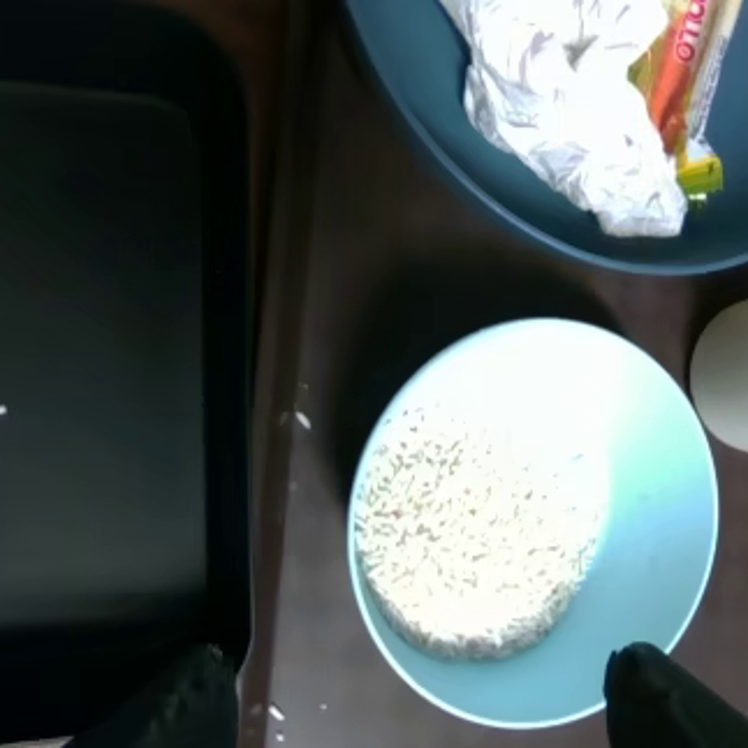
Prompt: How far to go forward till I'm level with the rice?
Response: 13.5 centimetres

Prompt: The rice — left of the gripper or not? True or false?
Response: False

